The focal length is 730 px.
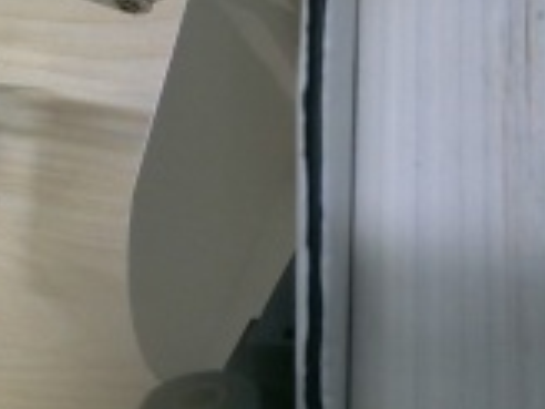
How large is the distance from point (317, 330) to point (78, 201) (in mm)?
236

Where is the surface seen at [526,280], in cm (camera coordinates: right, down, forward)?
(2.3, 0.7, 6.3)

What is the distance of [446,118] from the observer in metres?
0.068

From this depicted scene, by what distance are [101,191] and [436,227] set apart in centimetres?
23.7

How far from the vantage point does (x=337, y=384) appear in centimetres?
6.8

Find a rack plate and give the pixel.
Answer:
(214, 134)

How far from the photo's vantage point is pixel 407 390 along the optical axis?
0.214 ft

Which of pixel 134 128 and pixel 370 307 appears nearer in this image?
pixel 370 307

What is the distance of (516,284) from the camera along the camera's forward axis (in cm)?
6.4

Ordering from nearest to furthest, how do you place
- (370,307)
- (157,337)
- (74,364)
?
(370,307) → (157,337) → (74,364)

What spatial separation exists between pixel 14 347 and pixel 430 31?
0.821 feet

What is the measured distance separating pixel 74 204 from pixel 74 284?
0.030m

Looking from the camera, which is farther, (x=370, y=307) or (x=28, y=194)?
(x=28, y=194)

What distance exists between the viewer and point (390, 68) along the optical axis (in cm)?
7.1

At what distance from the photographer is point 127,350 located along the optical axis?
276mm

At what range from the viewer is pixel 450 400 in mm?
64

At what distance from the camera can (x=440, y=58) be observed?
6.9 cm

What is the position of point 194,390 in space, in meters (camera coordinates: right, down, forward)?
(-0.008, 0.020, 0.080)
